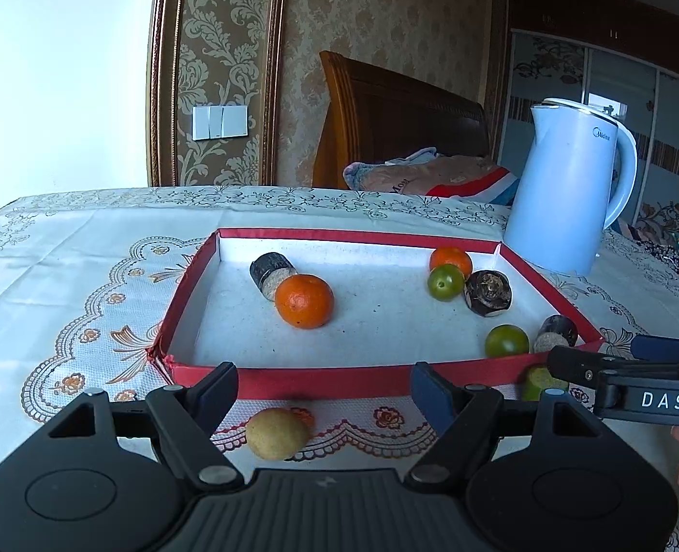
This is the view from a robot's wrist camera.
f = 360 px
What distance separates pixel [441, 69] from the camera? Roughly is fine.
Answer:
184 cm.
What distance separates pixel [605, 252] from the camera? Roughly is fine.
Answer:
55 cm.
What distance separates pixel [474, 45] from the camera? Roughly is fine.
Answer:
209 cm.
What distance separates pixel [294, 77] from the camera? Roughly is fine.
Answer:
108 cm.
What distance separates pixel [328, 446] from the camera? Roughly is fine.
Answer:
18 cm.
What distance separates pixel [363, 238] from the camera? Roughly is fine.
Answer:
37 cm.
